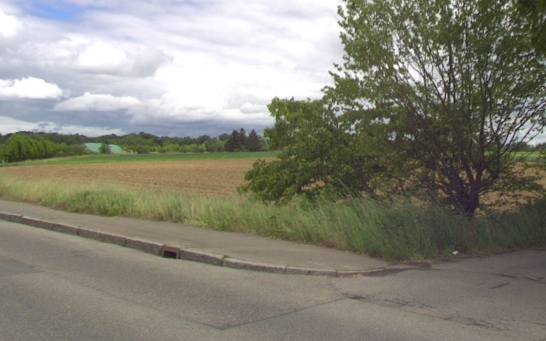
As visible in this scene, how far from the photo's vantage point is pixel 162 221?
1282 cm

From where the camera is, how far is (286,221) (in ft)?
33.7

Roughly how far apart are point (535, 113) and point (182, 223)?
392 inches

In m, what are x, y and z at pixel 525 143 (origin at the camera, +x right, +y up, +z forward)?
(6.57, 0.68, 13.34)

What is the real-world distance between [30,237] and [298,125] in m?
6.64

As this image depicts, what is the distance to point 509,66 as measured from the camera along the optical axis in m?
12.6

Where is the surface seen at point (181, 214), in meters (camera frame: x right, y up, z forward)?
(-2.03, -0.94, 12.69)

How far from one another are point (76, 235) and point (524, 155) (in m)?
12.8

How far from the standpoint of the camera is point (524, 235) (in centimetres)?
1057

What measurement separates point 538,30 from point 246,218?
811 centimetres

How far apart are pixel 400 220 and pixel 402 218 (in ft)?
1.94

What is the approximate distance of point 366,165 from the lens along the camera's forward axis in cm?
1524

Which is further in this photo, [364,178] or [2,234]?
[364,178]

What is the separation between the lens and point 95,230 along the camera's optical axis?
11389 mm

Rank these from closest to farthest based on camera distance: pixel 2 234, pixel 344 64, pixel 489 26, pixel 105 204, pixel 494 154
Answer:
pixel 489 26
pixel 2 234
pixel 494 154
pixel 105 204
pixel 344 64

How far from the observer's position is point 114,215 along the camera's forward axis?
14212 millimetres

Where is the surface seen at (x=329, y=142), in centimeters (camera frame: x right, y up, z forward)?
(161, 78, 1506)

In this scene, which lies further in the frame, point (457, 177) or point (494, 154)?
point (457, 177)

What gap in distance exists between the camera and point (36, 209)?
1669 cm

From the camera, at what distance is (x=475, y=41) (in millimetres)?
11960

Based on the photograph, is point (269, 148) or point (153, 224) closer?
point (153, 224)

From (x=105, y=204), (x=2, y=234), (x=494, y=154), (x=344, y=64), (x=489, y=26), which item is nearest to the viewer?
(x=489, y=26)

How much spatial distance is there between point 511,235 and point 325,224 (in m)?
3.86
